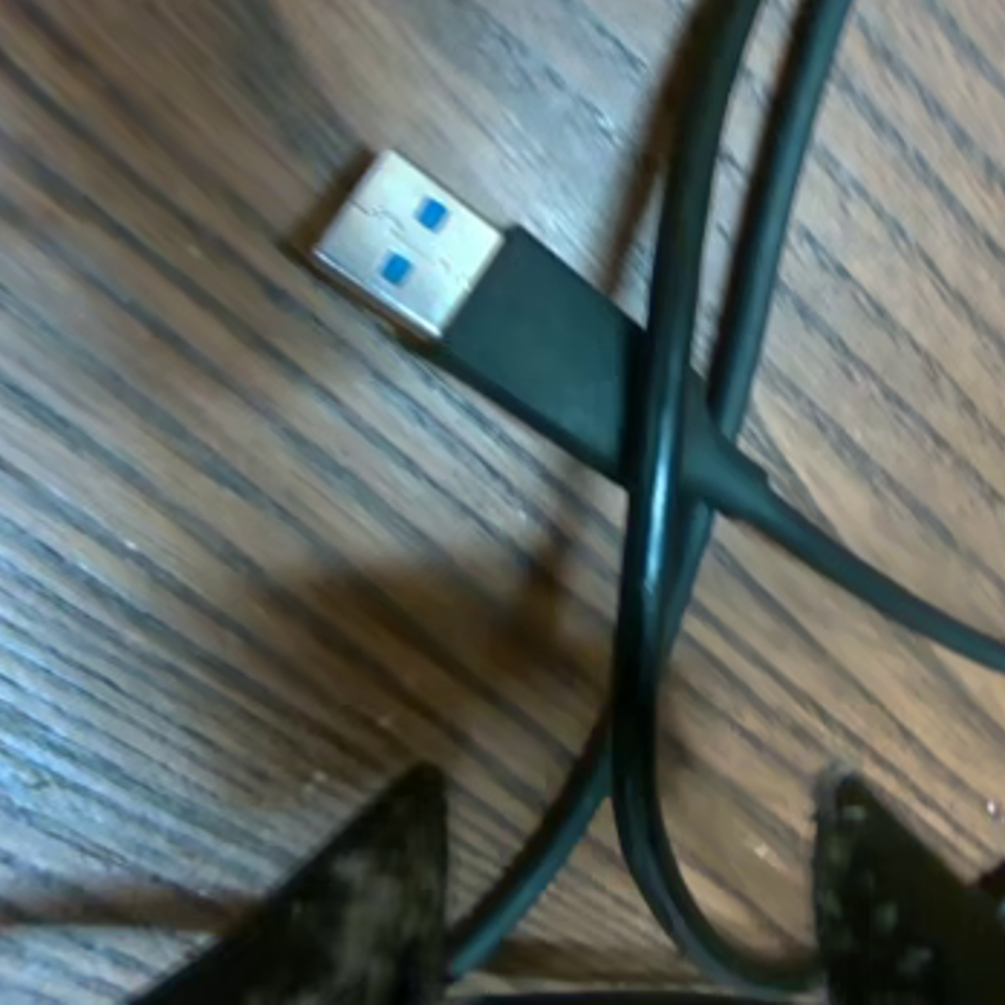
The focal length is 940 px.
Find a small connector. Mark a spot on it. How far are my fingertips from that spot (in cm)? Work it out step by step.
Where the fingertips would meet: pixel (631, 818), depth ~ 9.5 cm
Small connector: pixel (411, 244), depth ~ 8.2 cm
Ahead = object depth - fingertip depth = 8.2 - 9.5 = -1.3 cm
Right of the fingertips ~ -1.9 cm
Down from the fingertips ~ -5.5 cm
Total distance = sqrt(ahead**2 + right**2 + down**2) = sqrt((-1.3)**2 + (-1.9)**2 + (-5.5)**2) = 6.0 cm
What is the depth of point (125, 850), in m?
0.10
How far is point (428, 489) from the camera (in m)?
0.10
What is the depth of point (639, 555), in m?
0.09
